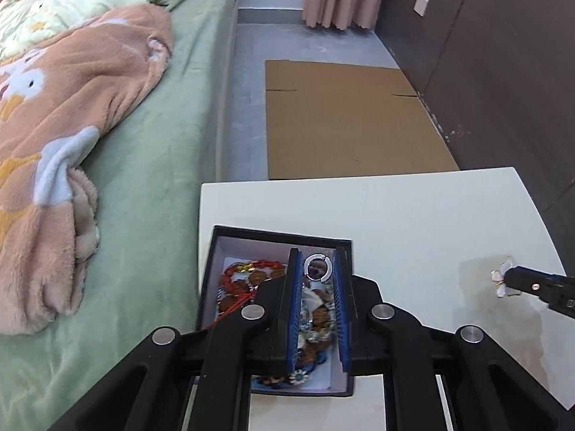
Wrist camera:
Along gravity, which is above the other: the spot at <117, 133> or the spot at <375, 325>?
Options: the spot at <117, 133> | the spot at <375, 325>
the spot at <375, 325>
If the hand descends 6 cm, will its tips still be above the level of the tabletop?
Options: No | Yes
Yes
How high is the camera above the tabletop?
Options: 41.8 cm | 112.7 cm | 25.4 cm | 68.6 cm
25.4 cm
